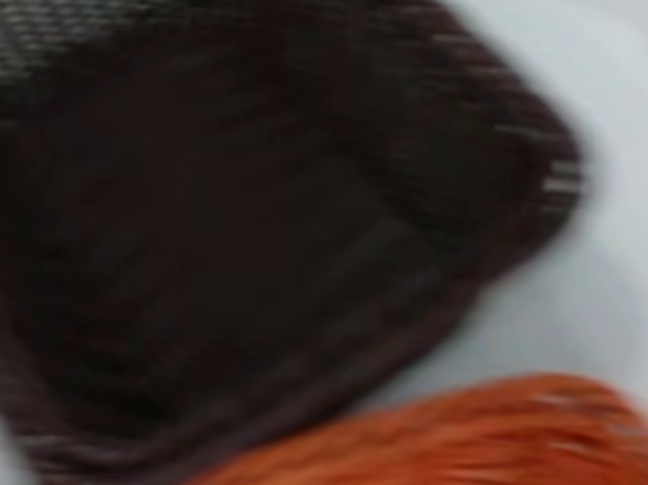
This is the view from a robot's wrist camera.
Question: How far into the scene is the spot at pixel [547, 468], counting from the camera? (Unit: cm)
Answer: 29.4 centimetres

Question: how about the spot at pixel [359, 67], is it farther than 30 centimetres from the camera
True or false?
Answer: True

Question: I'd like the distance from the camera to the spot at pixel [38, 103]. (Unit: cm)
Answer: 47.8 centimetres

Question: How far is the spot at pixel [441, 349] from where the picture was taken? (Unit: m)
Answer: 0.387 metres

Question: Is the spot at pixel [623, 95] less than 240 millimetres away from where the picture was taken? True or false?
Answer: False

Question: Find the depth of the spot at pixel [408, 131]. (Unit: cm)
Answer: 40.1 centimetres

